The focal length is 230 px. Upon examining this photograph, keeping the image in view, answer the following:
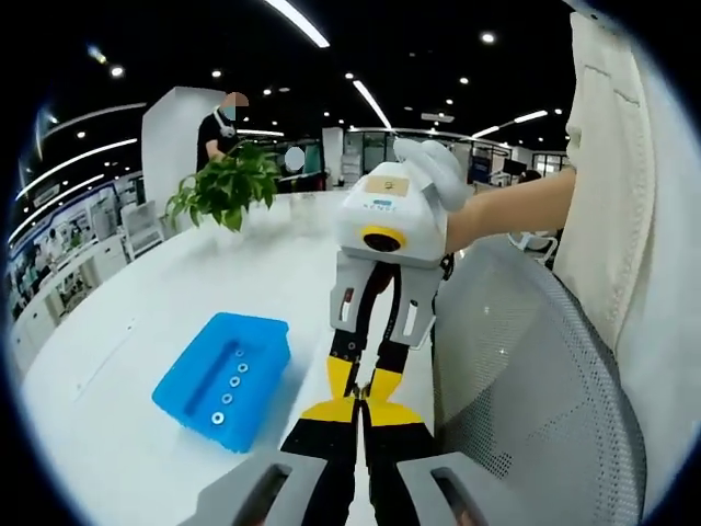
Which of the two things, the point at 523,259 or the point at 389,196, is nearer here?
the point at 389,196

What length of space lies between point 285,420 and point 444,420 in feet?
0.592

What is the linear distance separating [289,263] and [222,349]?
0.302 metres

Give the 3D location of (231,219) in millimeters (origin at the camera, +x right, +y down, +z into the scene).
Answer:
(-390, -197, 580)

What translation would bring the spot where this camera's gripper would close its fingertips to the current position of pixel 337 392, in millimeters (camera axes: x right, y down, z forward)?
(-24, 25, 51)

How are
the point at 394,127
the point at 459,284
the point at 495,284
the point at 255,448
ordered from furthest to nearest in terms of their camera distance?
the point at 394,127
the point at 459,284
the point at 495,284
the point at 255,448

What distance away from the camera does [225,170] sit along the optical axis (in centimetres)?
51.1

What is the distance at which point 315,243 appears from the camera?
655 millimetres

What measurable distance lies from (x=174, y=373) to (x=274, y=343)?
0.446 ft

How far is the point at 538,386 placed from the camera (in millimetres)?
164

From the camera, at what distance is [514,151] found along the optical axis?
13.719ft

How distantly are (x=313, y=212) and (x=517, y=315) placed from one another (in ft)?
2.103

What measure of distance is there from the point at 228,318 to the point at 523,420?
0.376 meters

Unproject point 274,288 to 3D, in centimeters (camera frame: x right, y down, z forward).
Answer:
(-18.1, 0.5, 44.1)

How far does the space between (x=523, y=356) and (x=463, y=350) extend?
9.2 cm

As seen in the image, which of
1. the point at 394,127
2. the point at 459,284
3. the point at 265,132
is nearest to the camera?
the point at 459,284

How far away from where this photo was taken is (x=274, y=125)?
394.9 centimetres

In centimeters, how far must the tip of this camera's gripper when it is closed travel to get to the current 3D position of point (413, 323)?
6.8

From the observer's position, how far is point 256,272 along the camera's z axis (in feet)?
1.653

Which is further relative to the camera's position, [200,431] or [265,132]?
[265,132]

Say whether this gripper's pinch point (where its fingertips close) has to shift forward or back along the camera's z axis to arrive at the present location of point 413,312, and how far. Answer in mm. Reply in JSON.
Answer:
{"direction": "forward", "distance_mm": 52}

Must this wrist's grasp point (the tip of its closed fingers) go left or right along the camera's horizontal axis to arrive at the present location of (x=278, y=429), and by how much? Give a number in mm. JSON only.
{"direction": "left", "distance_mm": 93}

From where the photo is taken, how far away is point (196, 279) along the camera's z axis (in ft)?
1.563

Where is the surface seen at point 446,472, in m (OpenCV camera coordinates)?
(0.025, 0.056, 0.049)

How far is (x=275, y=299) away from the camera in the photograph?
407 millimetres

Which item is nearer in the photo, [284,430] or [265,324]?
[284,430]

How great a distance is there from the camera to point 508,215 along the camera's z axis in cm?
20.4
